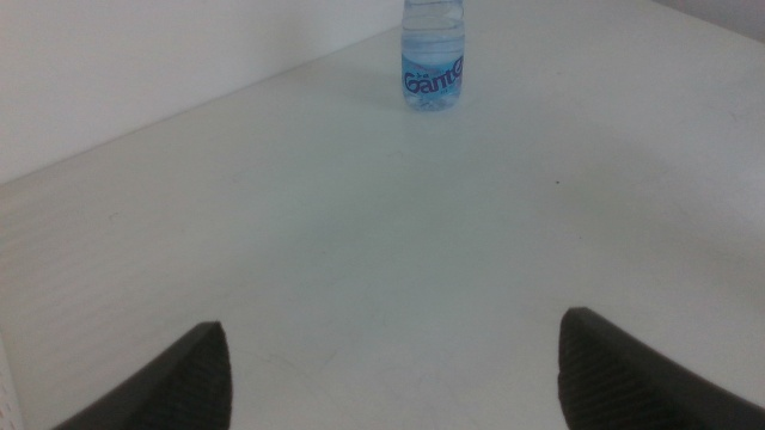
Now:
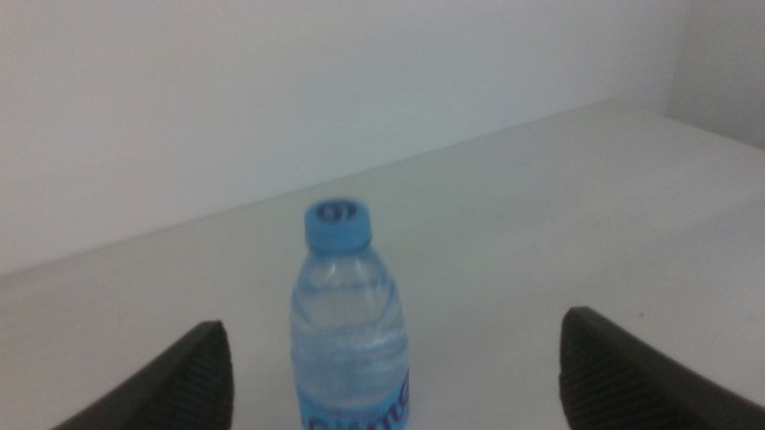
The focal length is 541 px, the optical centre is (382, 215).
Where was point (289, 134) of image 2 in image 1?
[241, 30]
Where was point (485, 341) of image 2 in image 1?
[431, 213]
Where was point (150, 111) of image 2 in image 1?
[102, 20]
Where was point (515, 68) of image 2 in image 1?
out of view
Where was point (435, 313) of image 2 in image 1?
[389, 193]
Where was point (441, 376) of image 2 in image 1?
[395, 245]
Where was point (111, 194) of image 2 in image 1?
[79, 104]
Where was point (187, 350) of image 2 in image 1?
on the gripper
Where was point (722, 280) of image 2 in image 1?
[632, 145]
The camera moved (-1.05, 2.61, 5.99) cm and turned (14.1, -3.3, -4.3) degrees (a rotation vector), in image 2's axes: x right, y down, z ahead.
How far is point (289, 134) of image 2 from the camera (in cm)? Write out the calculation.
Same point in image 1: (241, 30)
Lens distortion: small
Without the rotation = (241, 30) rotated by (-14.1, 3.3, 4.3) degrees = (289, 163)
Shift in y = 163 − 134 = 29 px
Pixels from centre = 163 − 215 = -52 px
Depth = (focal length × move down − pixels from centre × move ahead) / shift = (541 × 2.61 − (-52) × 5.99) / 29 = (1412.01 − (-311.48)) / 29 = 1723.49 / 29 = 59.4 cm
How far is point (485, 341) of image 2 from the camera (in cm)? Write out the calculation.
Same point in image 1: (431, 213)
Lens distortion: small
Without the rotation = (431, 213) rotated by (-14.1, 3.3, 4.3) degrees = (460, 354)
Shift in x = 460 − 485 = -25 px
Pixels from centre = 460 − 382 = 78 px
Depth = (focal length × move right − pixels from centre × move ahead) / shift = (541 × (-1.05) − 78 × 5.99) / (-25) = (-568.05 − 467.22) / (-25) = -1035.27 / (-25) = 41.4 cm
